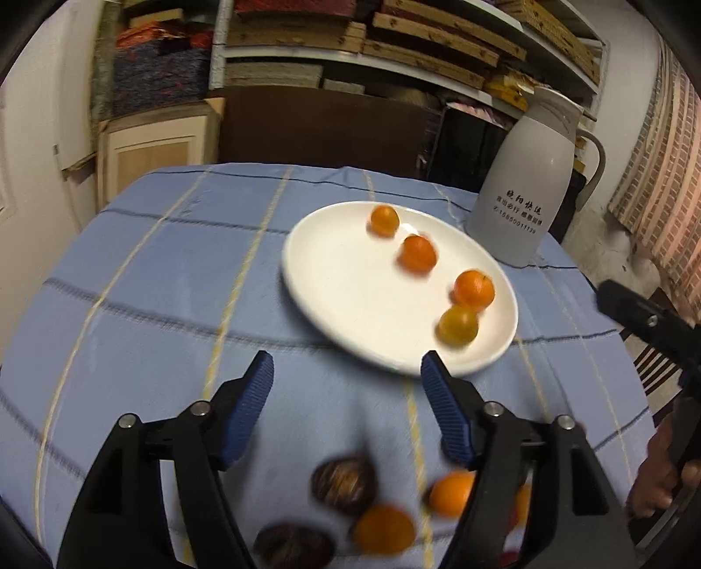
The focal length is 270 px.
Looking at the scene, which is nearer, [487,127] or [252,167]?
[252,167]

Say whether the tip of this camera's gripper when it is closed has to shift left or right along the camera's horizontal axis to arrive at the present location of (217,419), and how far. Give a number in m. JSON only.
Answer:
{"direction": "left", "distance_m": 0.040}

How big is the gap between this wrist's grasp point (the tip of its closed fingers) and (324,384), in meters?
0.077

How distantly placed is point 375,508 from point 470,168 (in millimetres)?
1214

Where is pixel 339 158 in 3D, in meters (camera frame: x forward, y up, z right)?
(0.990, 0.518, -0.028)

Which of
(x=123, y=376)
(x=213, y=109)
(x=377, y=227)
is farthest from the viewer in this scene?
(x=213, y=109)

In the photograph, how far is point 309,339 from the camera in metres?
0.223

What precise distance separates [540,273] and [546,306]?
9.7cm

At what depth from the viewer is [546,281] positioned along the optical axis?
37.5cm

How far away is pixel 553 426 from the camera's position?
0.061m

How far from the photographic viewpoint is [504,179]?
1.082 ft

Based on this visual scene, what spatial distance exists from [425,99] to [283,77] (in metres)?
0.595

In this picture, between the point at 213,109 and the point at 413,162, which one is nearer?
the point at 213,109

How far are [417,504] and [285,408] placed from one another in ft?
0.388

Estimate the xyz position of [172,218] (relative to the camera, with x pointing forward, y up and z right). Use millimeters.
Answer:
(314, 99, -246)

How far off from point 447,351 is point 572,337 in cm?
24.3

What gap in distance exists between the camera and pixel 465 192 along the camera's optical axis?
1.856 ft

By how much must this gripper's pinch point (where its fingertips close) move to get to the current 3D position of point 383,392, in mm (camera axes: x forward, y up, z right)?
(68, -47, 29)

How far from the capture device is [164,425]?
2.61 inches

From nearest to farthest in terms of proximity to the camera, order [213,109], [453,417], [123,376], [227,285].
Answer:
[453,417] < [123,376] < [227,285] < [213,109]

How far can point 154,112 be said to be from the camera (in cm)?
71.2

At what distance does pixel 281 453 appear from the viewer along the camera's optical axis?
0.152 m

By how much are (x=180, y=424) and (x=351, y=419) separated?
0.453 ft

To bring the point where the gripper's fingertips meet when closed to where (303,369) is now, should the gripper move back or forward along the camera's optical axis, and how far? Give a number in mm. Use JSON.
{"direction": "forward", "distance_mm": 71}

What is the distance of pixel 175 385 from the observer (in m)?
0.167

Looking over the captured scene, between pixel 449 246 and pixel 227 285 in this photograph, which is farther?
pixel 449 246

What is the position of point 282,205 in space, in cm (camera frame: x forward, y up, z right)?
(37.8, 12.3, -9.5)
